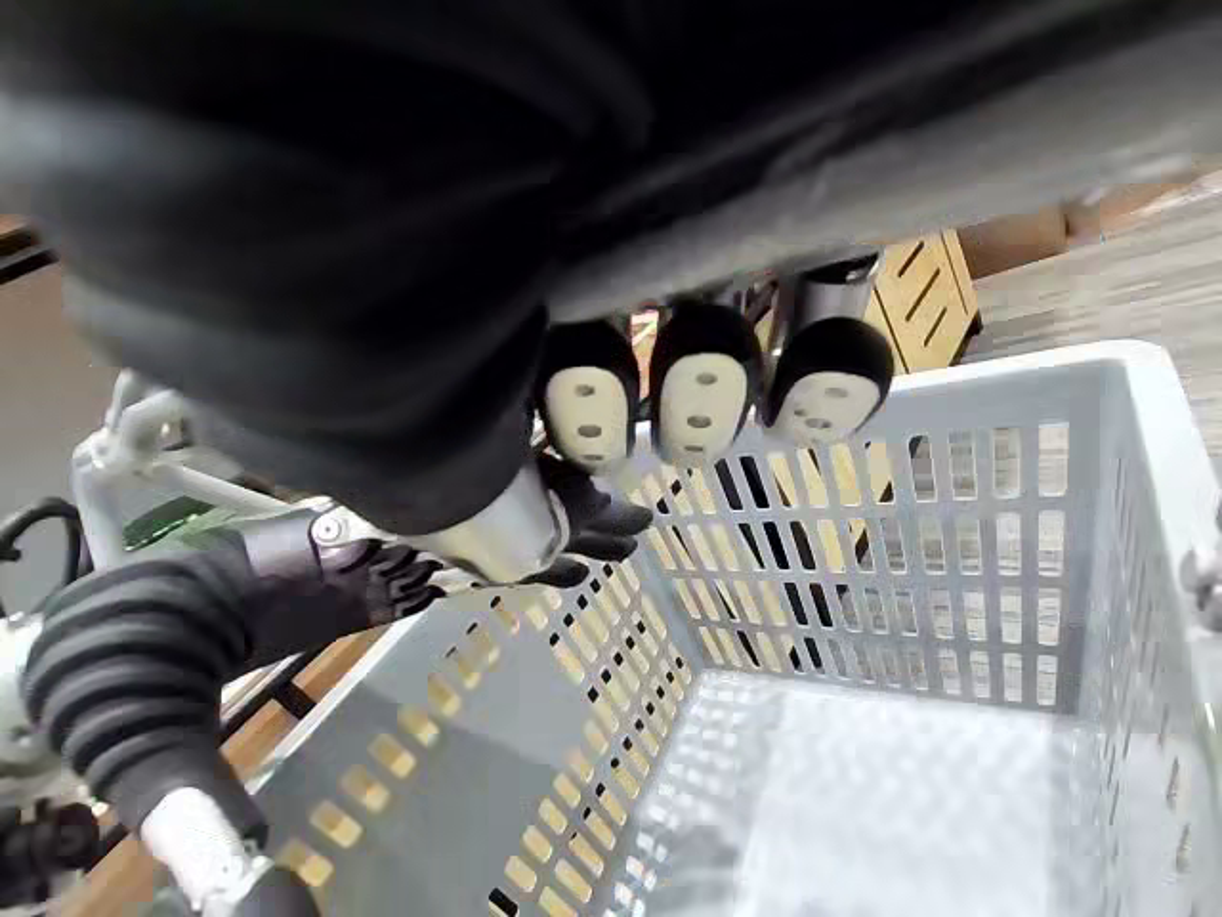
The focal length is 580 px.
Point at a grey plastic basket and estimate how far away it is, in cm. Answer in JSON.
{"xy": [850, 696], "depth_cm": 33.9}
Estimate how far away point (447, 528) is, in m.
0.087
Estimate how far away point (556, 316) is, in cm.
7.5
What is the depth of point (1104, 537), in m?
0.214
